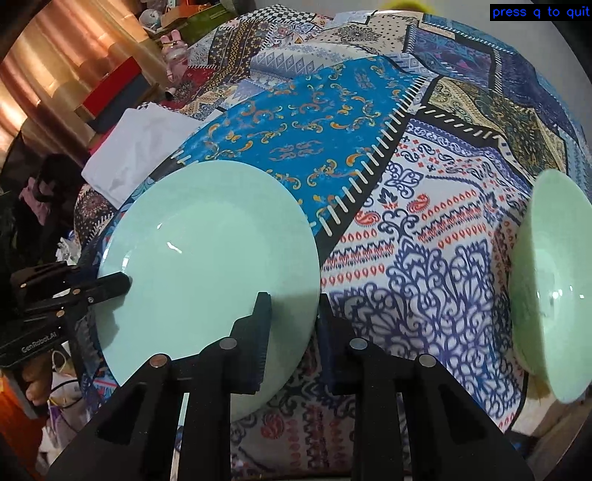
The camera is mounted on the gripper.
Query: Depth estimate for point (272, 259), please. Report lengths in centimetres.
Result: 12.7cm
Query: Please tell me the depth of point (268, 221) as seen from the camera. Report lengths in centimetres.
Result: 13.5cm
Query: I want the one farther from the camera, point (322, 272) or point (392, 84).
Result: point (392, 84)
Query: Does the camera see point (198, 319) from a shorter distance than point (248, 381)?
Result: no
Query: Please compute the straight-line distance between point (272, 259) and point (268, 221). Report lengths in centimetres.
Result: 2.4cm
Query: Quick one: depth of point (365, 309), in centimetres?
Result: 11.8cm
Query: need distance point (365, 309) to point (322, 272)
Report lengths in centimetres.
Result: 3.4cm
